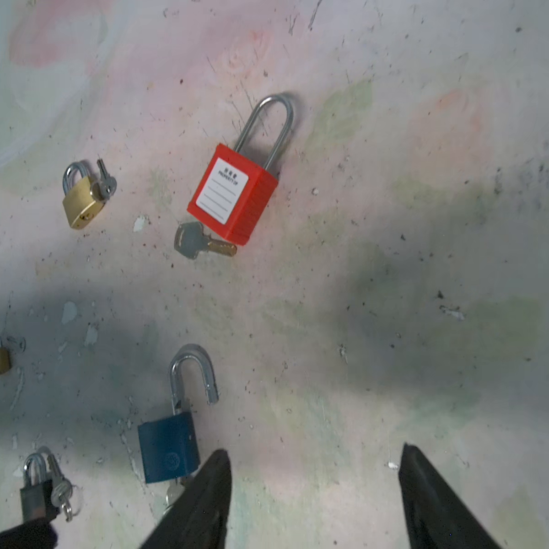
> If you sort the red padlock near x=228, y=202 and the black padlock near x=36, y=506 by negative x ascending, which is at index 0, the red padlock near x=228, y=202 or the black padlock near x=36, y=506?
The red padlock
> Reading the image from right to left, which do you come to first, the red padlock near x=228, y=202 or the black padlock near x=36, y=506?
The red padlock
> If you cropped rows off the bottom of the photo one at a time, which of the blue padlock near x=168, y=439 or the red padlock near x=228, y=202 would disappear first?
The blue padlock
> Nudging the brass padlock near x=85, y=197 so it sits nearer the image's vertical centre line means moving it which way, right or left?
Right
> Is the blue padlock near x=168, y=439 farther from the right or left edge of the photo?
Right
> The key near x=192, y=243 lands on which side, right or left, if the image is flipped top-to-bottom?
Left
